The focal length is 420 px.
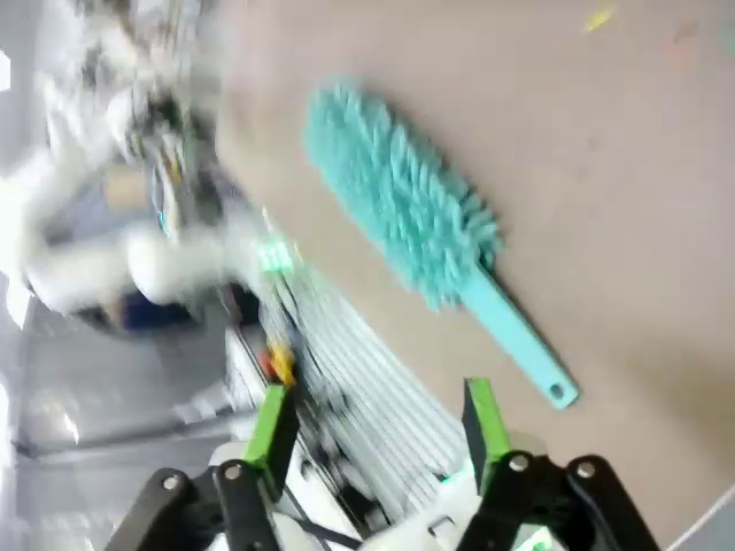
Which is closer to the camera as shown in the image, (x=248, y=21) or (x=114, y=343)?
(x=248, y=21)

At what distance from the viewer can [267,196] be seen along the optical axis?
774 mm

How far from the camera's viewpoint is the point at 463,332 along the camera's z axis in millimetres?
392

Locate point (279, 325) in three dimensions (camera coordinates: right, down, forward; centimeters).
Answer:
(-26.9, 12.4, 117.2)

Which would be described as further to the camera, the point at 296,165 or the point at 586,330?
the point at 296,165

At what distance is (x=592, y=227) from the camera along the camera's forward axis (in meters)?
0.269

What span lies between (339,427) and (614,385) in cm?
76.7

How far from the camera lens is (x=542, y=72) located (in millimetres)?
277

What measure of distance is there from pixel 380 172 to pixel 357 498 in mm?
766

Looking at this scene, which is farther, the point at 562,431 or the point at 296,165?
the point at 296,165

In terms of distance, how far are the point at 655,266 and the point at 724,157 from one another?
8.8cm

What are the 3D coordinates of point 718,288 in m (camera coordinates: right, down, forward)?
(0.214, 0.004, 0.195)

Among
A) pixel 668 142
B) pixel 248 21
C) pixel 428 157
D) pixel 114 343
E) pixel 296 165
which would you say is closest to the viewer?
pixel 668 142

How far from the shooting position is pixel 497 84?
0.315 metres

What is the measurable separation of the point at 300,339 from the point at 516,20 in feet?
3.006

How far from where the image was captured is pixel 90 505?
8.606 feet

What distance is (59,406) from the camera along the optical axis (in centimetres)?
311.2

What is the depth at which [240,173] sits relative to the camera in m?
0.902

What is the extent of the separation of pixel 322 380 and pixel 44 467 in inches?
142.78

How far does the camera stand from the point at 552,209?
0.294m

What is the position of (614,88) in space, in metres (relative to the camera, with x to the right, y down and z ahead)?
(0.167, -0.133, 0.232)

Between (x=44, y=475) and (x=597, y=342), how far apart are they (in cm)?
425.6

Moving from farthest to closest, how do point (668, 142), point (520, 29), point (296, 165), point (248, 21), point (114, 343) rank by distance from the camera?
1. point (114, 343)
2. point (248, 21)
3. point (296, 165)
4. point (520, 29)
5. point (668, 142)
